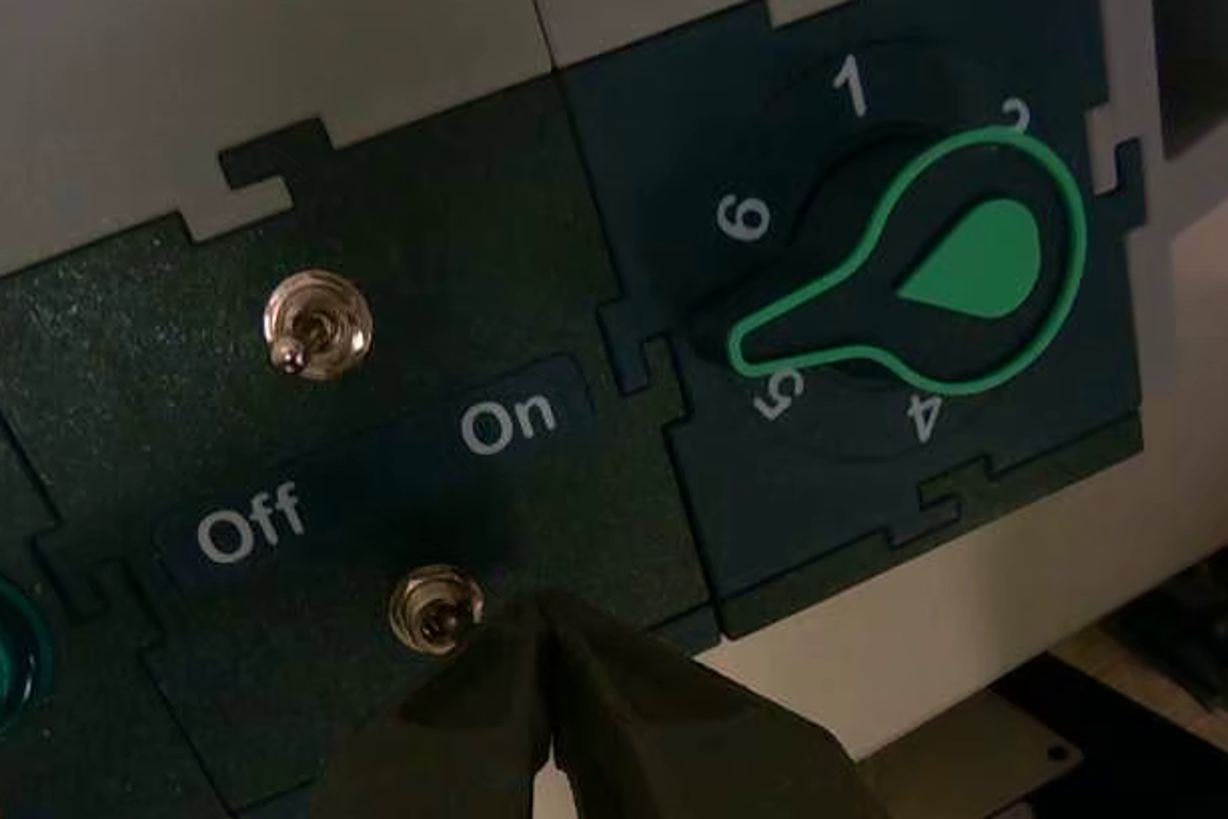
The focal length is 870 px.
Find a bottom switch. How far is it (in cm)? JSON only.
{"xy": [435, 609], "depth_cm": 15.5}
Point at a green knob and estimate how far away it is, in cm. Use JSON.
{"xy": [920, 291], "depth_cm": 13.8}
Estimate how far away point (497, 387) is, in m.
0.149
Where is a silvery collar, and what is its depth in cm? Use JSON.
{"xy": [315, 327], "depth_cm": 13.9}
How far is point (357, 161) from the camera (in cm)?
13.4
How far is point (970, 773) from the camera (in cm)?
41.9
